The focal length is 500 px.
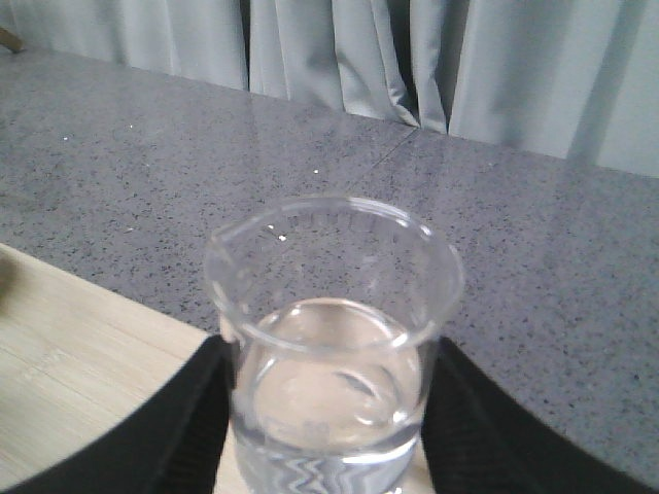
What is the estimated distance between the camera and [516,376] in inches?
9.06

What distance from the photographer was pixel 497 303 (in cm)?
27.3

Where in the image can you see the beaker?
(332,340)

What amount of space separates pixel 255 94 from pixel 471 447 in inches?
20.57

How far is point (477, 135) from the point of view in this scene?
46.5 centimetres

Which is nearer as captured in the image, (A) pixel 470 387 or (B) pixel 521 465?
(B) pixel 521 465

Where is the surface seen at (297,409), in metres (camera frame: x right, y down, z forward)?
(-0.007, 0.033, 0.096)

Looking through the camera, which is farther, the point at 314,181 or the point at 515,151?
the point at 515,151

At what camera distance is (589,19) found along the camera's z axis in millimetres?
402

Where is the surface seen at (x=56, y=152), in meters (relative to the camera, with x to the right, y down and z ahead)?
(-0.224, -0.067, 0.412)

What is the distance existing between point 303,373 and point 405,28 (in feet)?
1.360

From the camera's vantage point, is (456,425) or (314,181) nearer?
(456,425)

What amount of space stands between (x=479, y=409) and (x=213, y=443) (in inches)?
1.90

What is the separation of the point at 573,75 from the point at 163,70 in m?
0.456

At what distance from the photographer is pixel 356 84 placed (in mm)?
507

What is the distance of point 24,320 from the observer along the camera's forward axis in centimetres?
22.1

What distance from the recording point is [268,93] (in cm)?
55.5

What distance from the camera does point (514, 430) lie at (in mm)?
76
